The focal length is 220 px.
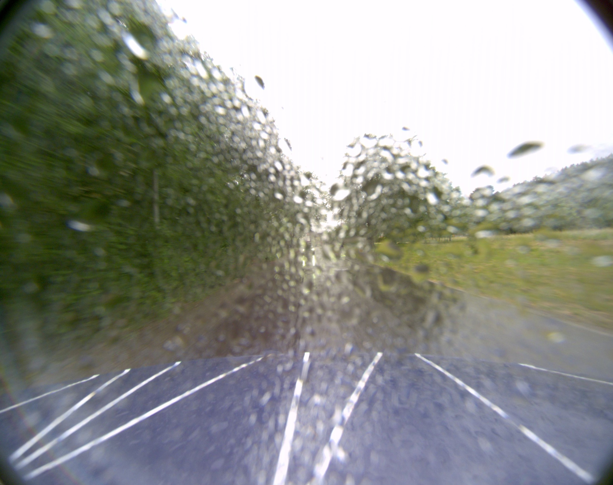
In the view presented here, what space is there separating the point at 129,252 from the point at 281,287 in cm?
505

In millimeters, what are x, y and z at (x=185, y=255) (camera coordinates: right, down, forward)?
(-3415, 288, 6029)

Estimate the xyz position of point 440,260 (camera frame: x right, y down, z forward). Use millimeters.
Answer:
(6753, 797, 10959)

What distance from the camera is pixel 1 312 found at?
2569 millimetres

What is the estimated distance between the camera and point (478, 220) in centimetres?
3282

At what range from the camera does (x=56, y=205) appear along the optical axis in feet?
8.72

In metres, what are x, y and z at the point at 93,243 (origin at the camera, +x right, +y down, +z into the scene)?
(-2.58, -0.02, 2.59)

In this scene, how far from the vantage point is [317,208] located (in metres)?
39.1

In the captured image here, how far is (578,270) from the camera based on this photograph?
5906mm

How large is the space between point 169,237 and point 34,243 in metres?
2.28

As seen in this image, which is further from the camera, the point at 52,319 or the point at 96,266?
the point at 96,266

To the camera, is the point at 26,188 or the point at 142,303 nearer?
the point at 26,188

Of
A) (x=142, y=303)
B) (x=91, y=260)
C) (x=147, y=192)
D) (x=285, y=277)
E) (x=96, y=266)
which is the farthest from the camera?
(x=285, y=277)

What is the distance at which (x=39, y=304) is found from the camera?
8.61 feet

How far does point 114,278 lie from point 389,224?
23538mm

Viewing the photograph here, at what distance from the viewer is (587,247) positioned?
10.7 m

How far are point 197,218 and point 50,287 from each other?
11.8 ft

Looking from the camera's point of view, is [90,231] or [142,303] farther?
[142,303]

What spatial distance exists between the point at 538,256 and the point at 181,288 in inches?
517

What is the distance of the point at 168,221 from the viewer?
5023mm

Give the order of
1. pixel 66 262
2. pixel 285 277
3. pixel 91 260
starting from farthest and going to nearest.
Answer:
pixel 285 277 → pixel 91 260 → pixel 66 262

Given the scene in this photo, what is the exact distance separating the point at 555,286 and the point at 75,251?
9709 mm

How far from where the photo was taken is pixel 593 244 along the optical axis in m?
11.7
